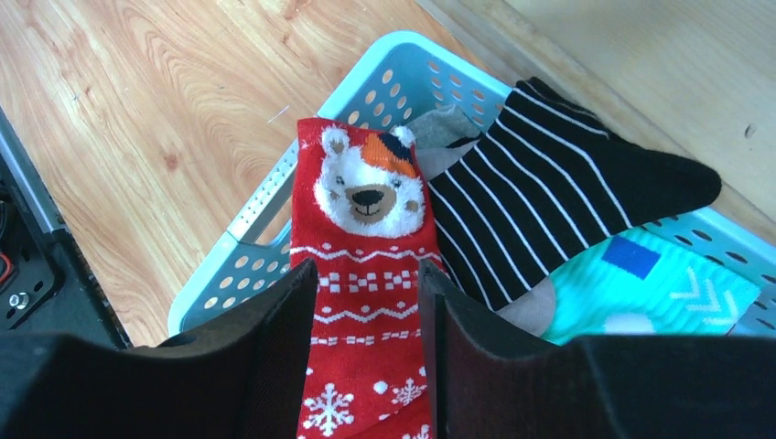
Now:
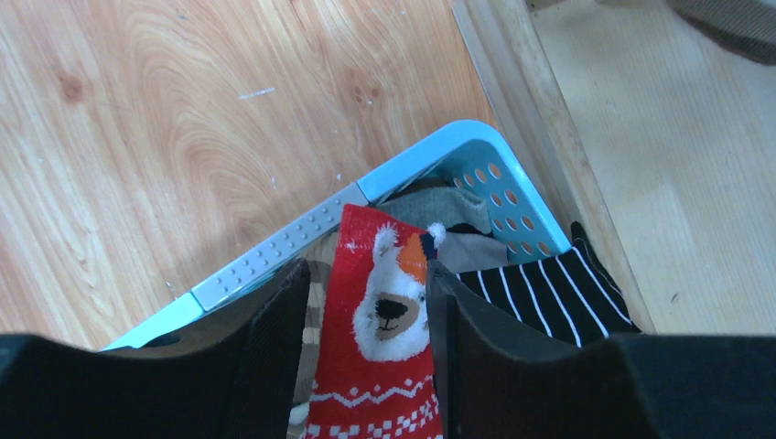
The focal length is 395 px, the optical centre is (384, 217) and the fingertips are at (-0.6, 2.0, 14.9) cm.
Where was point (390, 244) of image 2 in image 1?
[341, 140]
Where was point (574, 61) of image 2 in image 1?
out of view
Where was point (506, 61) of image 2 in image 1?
out of view
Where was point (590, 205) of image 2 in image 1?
[555, 64]
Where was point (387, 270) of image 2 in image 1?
[354, 166]
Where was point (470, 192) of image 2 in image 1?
[442, 105]
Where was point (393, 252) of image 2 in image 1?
[355, 151]
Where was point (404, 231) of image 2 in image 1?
[358, 133]
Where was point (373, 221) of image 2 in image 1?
[318, 125]
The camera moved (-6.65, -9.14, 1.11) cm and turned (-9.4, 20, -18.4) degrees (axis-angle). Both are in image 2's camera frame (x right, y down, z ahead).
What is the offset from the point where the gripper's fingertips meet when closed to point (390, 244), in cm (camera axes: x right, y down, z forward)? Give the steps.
Same point in image 1: (341, 140)
Lens distortion: small
Without the rotation = (341, 140) rotated by (9.4, -20, 18.4) degrees = (229, 24)
Parallax in y = 24 - 244 = -220 px
Pixels from centre = 24 - 217 = -193 px
Depth = (focal length × move down - pixels from centre × move ahead) / parallax = (395 × (-9.14) - (-193) × 1.11) / (-220) = (-3610.3 - (-214.23)) / (-220) = -3396.07 / (-220) = 15.4 cm
Right of the camera = (x - centre x) × depth / focal length = (390 - 384) × 15.4 / 395 = 0.2 cm
Down from the camera = (y - centre y) × depth / focal length = (244 - 217) × 15.4 / 395 = 1.1 cm
From the fingertips = (right, down, depth) - fingertips = (0.2, 1.1, 15.4) - (-0.6, 2.0, 14.9) = (0.8, -0.9, 0.5) cm
Is that point where the fingertips would close? maybe
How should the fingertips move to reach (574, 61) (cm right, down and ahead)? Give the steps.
Same point in image 1: out of view, so can't triangulate
Estimated depth ≈ 26.3 cm
Right of the camera ≈ 12.8 cm
Down from the camera ≈ -10.5 cm
From the fingertips = (right, down, depth) - fingertips = (12.8, -10.5, 26.3) - (-0.6, 2.0, 14.9) = (13.4, -12.5, 11.4) cm
Is that point where the fingertips would close? no
